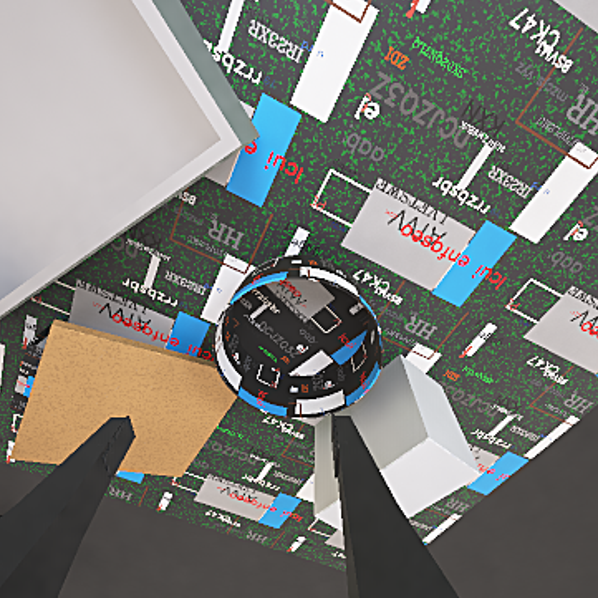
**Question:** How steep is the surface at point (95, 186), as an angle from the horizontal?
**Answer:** Approx. 0 degrees

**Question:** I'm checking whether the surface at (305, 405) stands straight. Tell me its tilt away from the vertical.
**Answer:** Approx. 3 degrees

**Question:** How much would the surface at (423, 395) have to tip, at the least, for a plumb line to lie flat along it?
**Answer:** Approx. 0 degrees

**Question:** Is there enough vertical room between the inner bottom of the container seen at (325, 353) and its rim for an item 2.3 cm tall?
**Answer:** Yep

